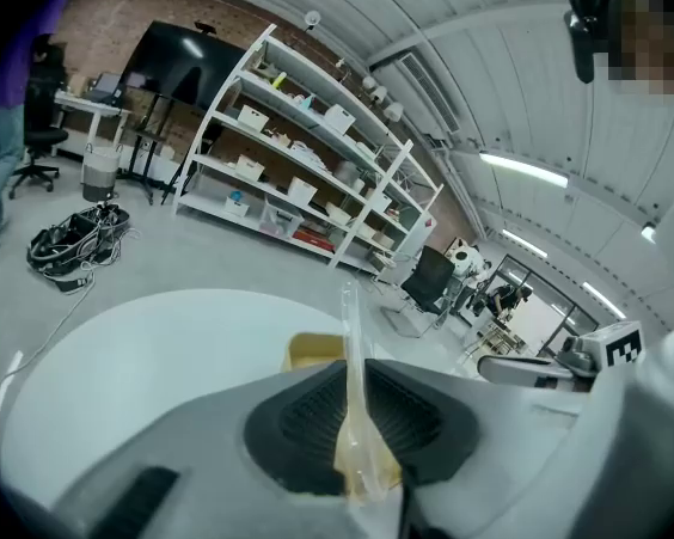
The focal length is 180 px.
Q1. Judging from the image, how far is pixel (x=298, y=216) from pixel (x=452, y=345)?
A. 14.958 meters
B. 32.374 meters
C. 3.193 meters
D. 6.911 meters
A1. C.

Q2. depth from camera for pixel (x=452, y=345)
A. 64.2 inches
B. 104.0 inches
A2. B.

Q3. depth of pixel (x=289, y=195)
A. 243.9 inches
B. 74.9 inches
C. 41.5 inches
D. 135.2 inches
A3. B.

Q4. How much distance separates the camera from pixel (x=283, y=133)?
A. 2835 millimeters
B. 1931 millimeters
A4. B.

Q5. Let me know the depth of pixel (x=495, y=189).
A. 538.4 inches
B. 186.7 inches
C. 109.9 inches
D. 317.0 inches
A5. C.

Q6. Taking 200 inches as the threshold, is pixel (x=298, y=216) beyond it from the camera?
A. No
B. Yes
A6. A.

